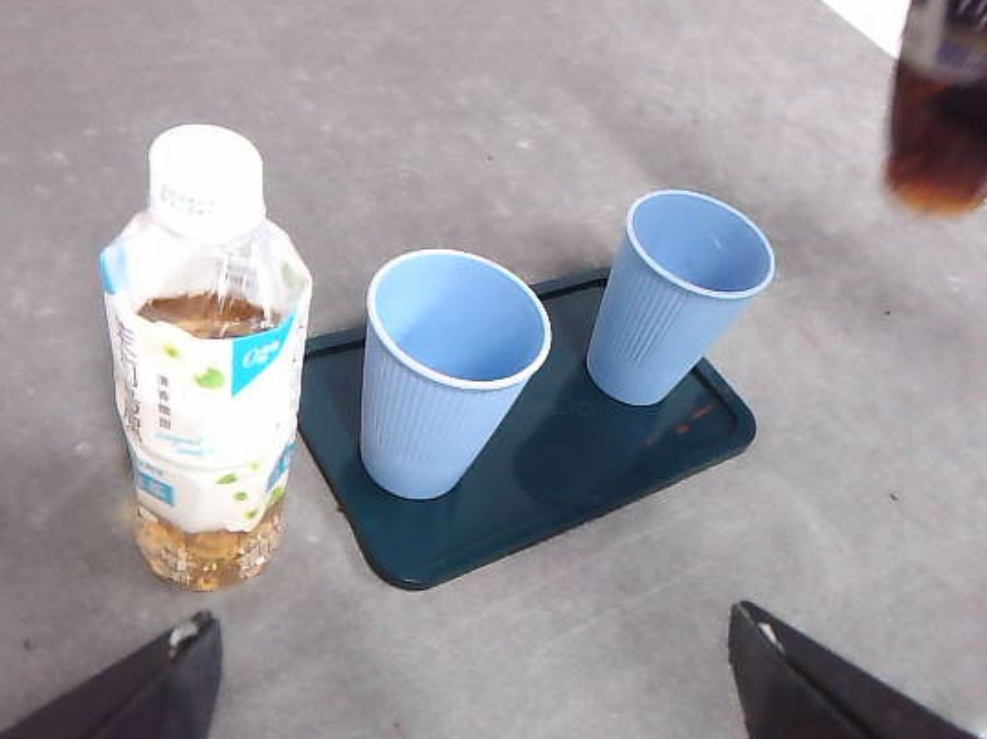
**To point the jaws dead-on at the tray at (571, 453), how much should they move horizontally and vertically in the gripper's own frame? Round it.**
5 cm right, 11 cm down.

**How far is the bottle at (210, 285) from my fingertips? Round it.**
Roughly 17 cm.

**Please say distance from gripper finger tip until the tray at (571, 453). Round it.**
Roughly 36 cm.

